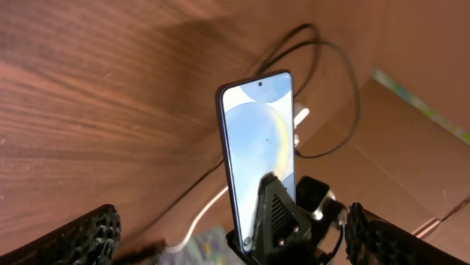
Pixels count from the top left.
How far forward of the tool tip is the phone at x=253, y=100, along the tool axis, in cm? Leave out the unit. 10.1
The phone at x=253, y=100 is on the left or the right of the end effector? right
